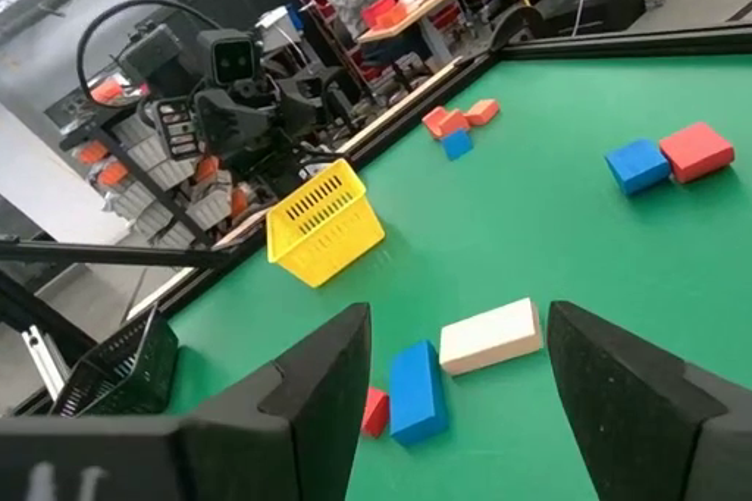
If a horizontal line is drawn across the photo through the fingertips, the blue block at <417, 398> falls below it.
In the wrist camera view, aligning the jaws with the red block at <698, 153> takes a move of 16.2 centimetres right and 0.5 centimetres up.
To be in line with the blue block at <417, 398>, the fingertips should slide 0.8 centimetres left.
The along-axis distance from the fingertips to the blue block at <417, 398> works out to 12.8 centimetres.
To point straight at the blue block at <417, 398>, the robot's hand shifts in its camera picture down.
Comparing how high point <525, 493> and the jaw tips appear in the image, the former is lower.
